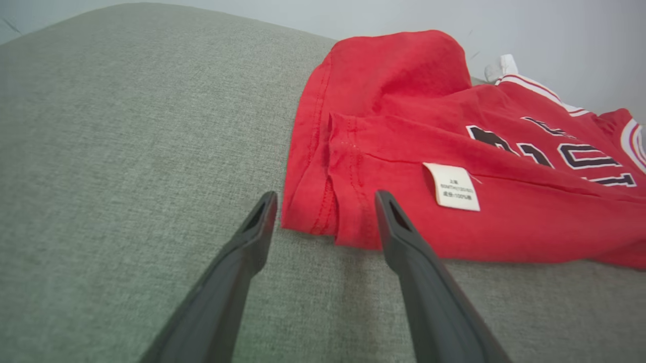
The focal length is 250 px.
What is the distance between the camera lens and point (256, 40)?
24.6cm

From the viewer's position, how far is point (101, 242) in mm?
100

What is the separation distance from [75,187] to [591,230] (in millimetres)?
281

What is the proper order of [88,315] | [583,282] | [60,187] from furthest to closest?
[583,282], [60,187], [88,315]

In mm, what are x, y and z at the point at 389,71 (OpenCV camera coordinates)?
(51, -93, 181)

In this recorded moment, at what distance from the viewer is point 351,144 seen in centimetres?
14.0

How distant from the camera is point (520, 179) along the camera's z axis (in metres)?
0.152

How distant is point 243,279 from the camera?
7.3cm

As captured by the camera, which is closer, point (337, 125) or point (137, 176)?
point (137, 176)

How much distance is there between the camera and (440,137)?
0.492 feet

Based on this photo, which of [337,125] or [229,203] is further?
[337,125]

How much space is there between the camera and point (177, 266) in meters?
0.101

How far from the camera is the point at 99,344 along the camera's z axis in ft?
0.272

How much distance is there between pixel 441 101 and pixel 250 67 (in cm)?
15.7

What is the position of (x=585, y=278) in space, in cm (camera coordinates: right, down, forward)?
(15.7, 5.0, 13.5)

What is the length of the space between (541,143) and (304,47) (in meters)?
0.237

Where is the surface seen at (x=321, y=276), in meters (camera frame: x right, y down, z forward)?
(0.000, 0.037, 0.110)

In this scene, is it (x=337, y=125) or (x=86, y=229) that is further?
(x=337, y=125)

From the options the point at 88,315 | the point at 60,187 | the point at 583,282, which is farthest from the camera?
the point at 583,282

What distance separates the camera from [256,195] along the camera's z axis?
4.97 inches

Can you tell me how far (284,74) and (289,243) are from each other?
0.153 metres

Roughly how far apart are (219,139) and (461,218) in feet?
0.464

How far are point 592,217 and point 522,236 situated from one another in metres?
0.065
